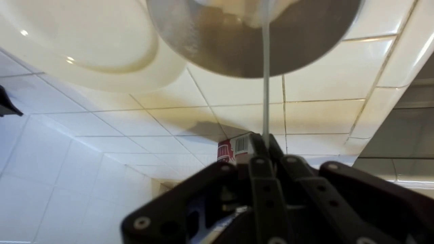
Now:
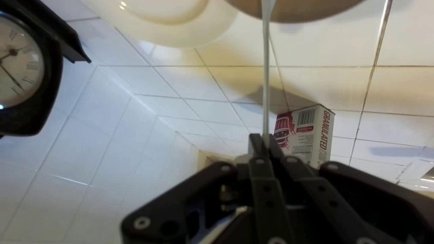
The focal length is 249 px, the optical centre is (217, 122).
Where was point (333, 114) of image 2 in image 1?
hidden
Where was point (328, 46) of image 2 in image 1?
[246, 91]
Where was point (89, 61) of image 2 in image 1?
[21, 114]
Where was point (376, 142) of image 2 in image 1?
[303, 155]
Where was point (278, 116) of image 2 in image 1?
[219, 143]
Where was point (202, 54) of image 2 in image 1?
[139, 100]
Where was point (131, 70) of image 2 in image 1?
[69, 116]
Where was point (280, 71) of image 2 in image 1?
[212, 109]
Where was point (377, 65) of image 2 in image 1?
[286, 101]
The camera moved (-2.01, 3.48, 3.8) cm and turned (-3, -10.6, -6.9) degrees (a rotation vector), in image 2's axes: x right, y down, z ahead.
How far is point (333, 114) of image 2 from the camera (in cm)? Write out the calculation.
Same point in image 1: hidden, so can't triangulate
Estimated depth ~ 40.7 cm
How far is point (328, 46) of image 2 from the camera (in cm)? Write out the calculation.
Same point in image 1: (246, 91)
Lens distortion: small
Corrected for the turn = (246, 91) rotated by (3, 10.6, 6.9) degrees = (299, 83)
Disparity in y = 83 - 46 = 37 px
Pixels from centre = 83 - 122 = -39 px
Depth = (focal length * move down - pixels from centre * move ahead) / disparity = (249 * 3.48 - (-39) * 3.8) / 37 = (866.52 - (-148.2)) / 37 = 1014.72 / 37 = 27.4 cm
